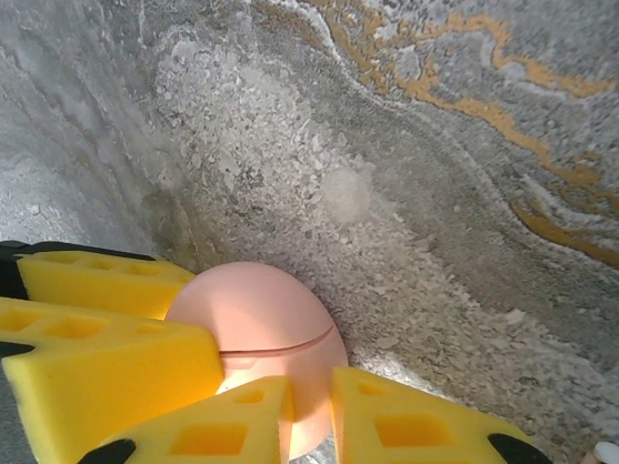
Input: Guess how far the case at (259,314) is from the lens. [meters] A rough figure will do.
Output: It's about 0.10 m away.
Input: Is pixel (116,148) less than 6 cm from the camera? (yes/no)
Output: no
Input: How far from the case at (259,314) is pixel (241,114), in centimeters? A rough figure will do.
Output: My estimate is 5 cm.
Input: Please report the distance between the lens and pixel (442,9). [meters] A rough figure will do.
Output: Roughly 0.07 m from the viewpoint.
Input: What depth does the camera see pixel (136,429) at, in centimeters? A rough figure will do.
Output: I'd estimate 7 cm.
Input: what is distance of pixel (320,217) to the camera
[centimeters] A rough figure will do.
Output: Roughly 10 cm from the viewpoint.
